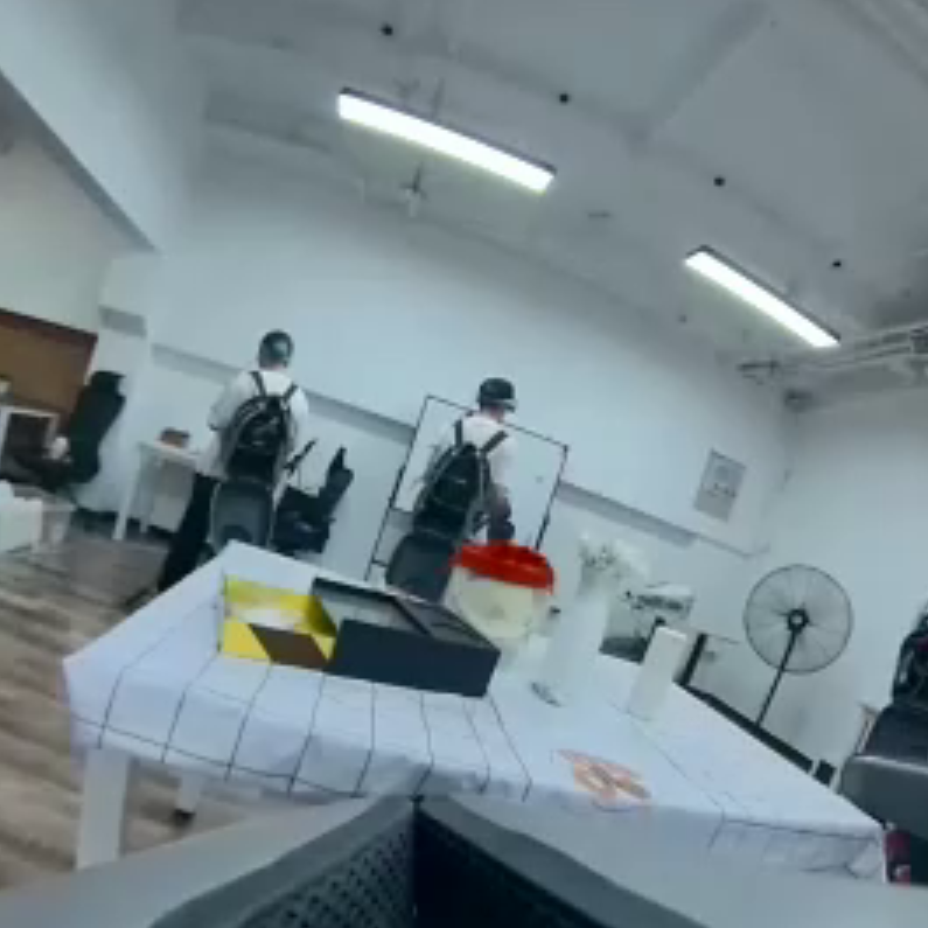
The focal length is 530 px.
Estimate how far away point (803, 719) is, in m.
3.555
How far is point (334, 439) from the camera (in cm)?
399.8
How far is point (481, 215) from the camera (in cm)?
373.1
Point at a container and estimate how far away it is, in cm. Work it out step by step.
Pixel: (502, 586)
Edge pixels: (460, 551), (542, 621)
Size in the image = √((542 − 460)² + (621 − 551)²) = 108 px
True size ≈ 19.6 cm
Distance from the camera = focal length × true size ÷ size in the image = 530 × 19.6 ÷ 108 = 96.2 cm
